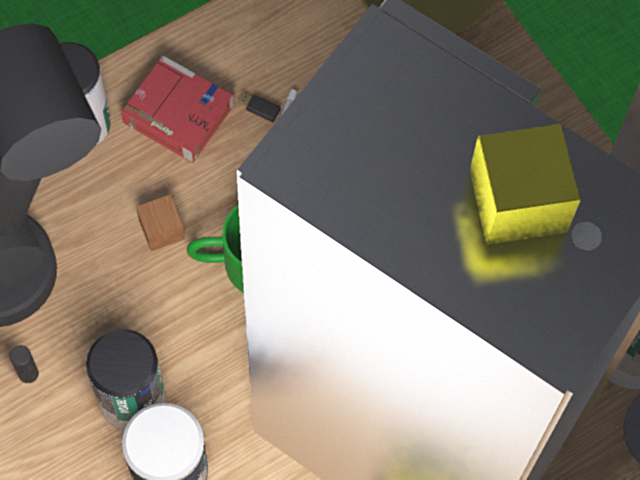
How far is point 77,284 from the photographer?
1.69 meters

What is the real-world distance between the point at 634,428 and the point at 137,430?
19.35 inches

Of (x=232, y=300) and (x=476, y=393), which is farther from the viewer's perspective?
(x=232, y=300)

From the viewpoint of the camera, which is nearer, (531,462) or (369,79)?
(369,79)

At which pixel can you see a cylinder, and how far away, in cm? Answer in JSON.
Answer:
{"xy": [24, 364], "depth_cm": 159.5}

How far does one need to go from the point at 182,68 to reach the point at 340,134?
0.69 metres

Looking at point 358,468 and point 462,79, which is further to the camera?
point 358,468

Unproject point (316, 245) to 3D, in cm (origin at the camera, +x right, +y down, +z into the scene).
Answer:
(-0.2, 0.4, 109.2)

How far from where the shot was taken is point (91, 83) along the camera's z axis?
164.1 centimetres

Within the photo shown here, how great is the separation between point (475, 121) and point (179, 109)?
2.249ft

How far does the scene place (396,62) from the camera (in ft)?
3.66

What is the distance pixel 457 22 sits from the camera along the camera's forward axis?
1.80 meters

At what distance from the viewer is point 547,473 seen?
1.62 metres

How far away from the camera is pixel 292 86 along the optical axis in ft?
5.84

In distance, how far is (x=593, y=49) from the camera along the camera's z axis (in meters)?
2.87

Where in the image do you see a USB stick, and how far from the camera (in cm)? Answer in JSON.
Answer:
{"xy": [260, 106], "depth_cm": 175.9}

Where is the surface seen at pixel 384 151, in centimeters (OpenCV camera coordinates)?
(4.2, -5.8, 109.0)

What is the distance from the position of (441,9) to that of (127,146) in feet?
1.23

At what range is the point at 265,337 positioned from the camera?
134.1 cm
